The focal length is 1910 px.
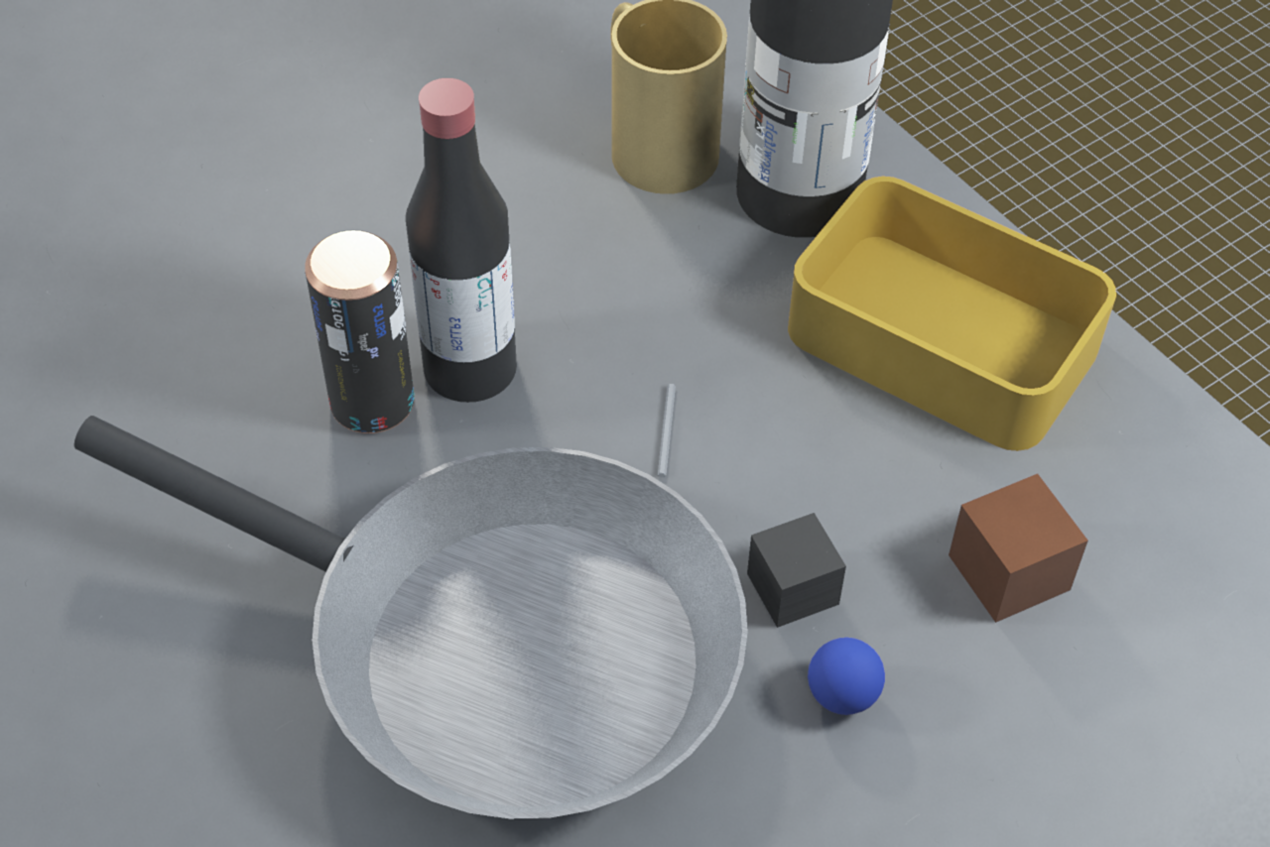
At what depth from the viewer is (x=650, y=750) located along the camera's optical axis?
3.464 ft

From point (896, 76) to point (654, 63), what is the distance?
1263mm

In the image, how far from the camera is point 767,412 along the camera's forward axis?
1.207 m

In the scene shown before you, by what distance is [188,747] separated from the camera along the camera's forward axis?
1.058 metres

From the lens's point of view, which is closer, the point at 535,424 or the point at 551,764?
the point at 551,764

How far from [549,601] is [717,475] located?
13.8 cm

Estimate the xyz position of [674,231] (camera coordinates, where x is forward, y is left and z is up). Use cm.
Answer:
(130.2, -2.7, 13.1)

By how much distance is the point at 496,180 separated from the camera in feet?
4.363

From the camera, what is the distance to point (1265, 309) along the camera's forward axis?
2.282 meters

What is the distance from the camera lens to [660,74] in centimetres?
123.8

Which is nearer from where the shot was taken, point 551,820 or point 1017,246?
point 551,820

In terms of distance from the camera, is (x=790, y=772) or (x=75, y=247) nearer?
(x=790, y=772)

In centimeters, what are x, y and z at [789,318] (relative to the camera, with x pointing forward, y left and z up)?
(123.9, -10.0, 6.8)

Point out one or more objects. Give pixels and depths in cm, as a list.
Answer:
- block (1017,547): 108.3 cm

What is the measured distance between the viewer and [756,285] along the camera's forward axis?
127.3 cm

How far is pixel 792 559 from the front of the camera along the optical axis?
3.577 ft

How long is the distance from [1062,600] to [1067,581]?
0.014 meters

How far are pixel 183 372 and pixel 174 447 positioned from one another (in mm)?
60
